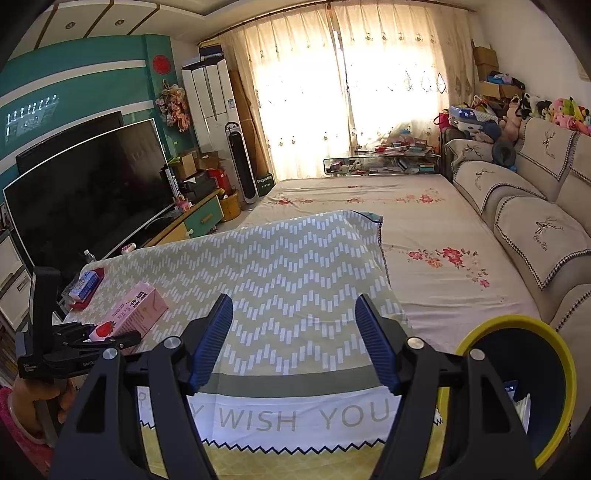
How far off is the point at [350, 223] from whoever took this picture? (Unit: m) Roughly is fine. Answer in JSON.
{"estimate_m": 0.4}

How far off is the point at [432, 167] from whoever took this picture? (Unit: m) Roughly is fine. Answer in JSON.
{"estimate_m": 1.9}

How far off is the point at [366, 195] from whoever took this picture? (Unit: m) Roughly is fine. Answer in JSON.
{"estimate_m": 1.8}

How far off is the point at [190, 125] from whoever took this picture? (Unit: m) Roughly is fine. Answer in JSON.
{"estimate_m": 2.1}

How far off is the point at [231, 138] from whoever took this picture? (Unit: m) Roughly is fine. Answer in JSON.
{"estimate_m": 2.1}

